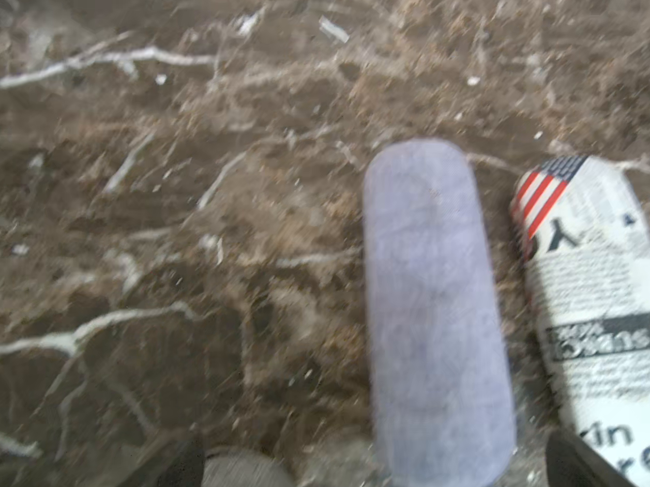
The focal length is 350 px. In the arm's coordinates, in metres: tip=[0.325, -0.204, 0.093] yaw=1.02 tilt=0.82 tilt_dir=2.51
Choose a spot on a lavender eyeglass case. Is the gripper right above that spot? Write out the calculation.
Lavender eyeglass case: pixel (434, 319)
Going straight down, the gripper lands at: (358, 422)
Error right in the picture ≈ 0.032 m
Error up in the picture ≈ 0.042 m
Picture right, in the arm's axes = (cos(yaw), sin(yaw)) = (cos(1.02), sin(1.02)) = (0.523, 0.852)
Picture up, in the arm's axes = (-sin(yaw), cos(yaw)) = (-0.852, 0.523)
Move = error right × picture right + error up × picture up = 0.032 × (0.523, 0.852) + 0.042 × (-0.852, 0.523) = (-0.019, 0.049) m
Target = tip + move = (0.325, -0.204) + (-0.019, 0.049) = (0.306, -0.155) m
Length of the move = √((-0.019)² + 0.049²) = 0.053 m
Lined up (within 0.02 m)? 0.053 ≥ 0.02, so no
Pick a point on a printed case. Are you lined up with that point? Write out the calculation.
Printed case: pixel (606, 319)
Going straight down, the gripper lands at: (358, 422)
Error right in the picture ≈ 0.114 m
Error up in the picture ≈ 0.042 m
Picture right, in the arm's axes = (cos(yaw), sin(yaw)) = (cos(1.02), sin(1.02)) = (0.523, 0.852)
Picture up, in the arm's axes = (-sin(yaw), cos(yaw)) = (-0.852, 0.523)
Move = error right × picture right + error up × picture up = 0.114 × (0.523, 0.852) + 0.042 × (-0.852, 0.523) = (0.024, 0.119) m
Target = tip + move = (0.325, -0.204) + (0.024, 0.119) = (0.349, -0.085) m
Length of the move = √(0.024² + 0.119²) = 0.121 m
Lined up (within 0.02 m)? 0.121 ≥ 0.02, so no
